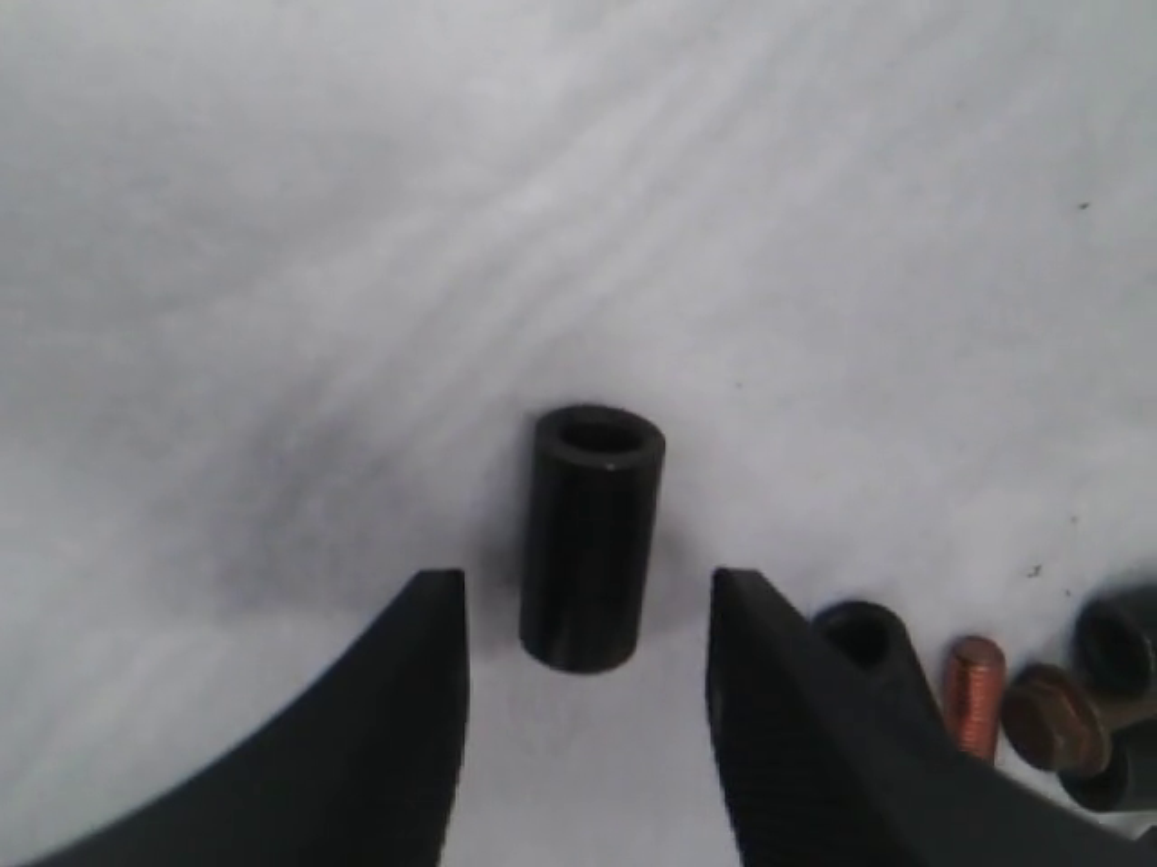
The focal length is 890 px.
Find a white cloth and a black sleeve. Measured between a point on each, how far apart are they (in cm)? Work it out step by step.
White cloth: pixel (272, 219), depth ≈ 10.3 cm
Black sleeve: pixel (593, 535), depth ≈ 11.3 cm
Difference across the image ≈ 5.3 cm
Depth difference = 11.3 - 10.3 = 1.0 cm
Straight-line distance = sqrt(difference across the image^2 + depth difference^2) = sqrt(5.3^2 + 1.0^2) = 5.4 cm
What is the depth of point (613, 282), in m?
0.117
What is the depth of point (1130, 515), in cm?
16.0
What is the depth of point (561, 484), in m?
0.110
